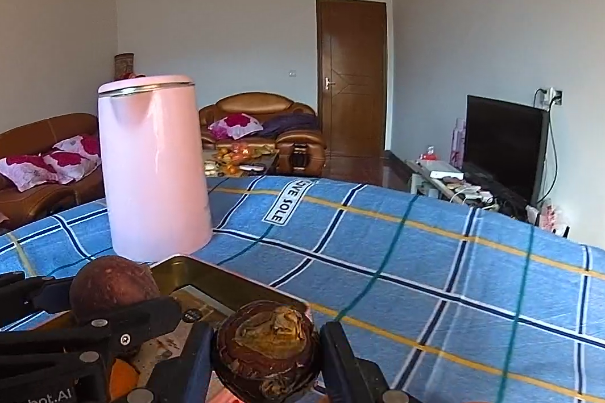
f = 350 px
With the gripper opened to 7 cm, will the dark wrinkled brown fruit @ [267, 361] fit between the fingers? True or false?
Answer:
True.
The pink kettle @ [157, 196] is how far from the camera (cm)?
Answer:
38.6
